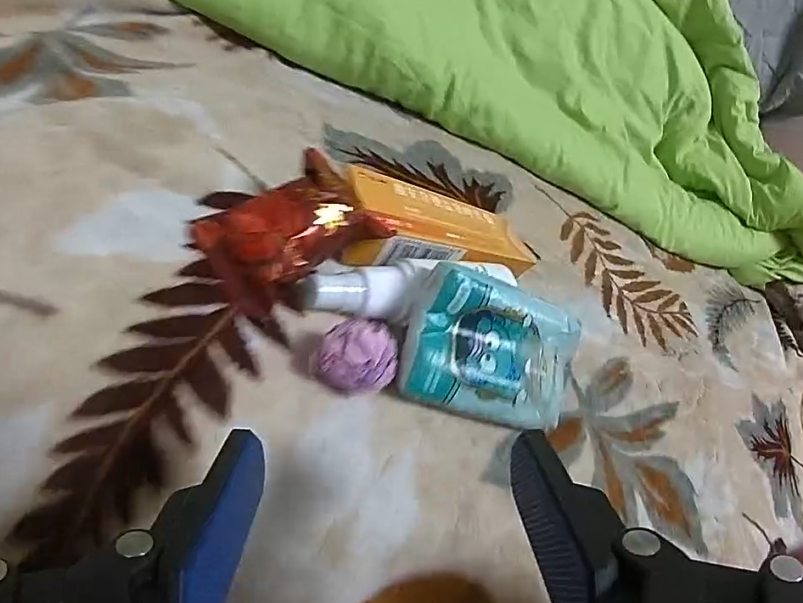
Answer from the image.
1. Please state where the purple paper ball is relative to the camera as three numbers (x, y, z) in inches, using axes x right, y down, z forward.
(-0.5, 0.7, 7.4)
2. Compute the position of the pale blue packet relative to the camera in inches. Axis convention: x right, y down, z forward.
(1.5, 0.7, 8.1)
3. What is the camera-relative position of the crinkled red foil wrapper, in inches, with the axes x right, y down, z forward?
(-1.6, -1.0, 7.5)
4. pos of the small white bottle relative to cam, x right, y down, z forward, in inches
(-0.4, -0.3, 8.3)
